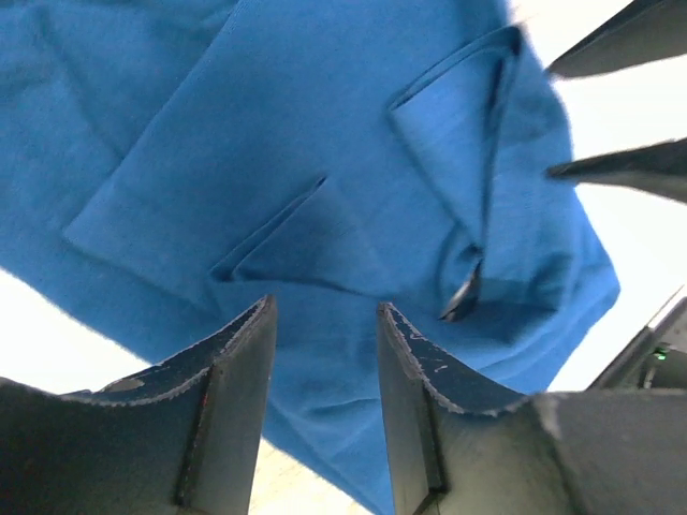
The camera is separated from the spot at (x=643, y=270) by 39 cm.
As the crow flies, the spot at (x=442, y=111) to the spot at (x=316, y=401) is 15 cm.
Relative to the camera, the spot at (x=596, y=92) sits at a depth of 30 cm.
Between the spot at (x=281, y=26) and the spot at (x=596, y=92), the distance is 24 cm.
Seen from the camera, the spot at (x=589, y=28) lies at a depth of 28 cm.
